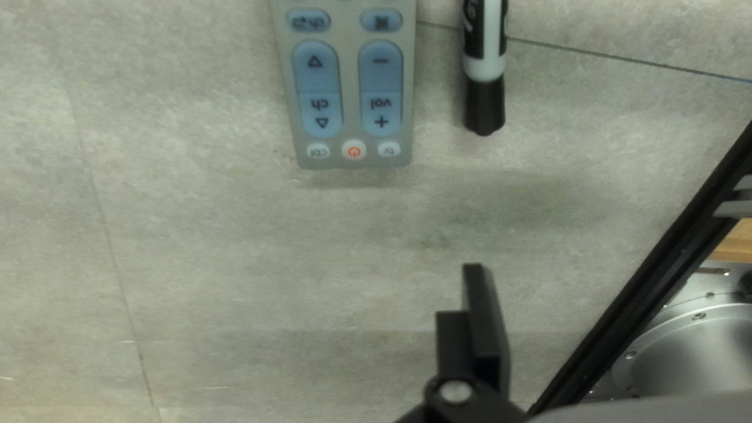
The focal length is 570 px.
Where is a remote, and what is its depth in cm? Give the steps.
Pixel: (349, 81)
Opposite edges: (283, 77), (414, 77)
Span in pixels = 414 - 283 = 131 px
Real span ≈ 4.6 cm
Distance from the camera = focal length × real span / span in pixels = 570 × 4.6 / 131 = 20.0 cm
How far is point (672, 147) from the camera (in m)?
0.28
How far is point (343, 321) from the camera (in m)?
0.35
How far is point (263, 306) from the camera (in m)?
0.33
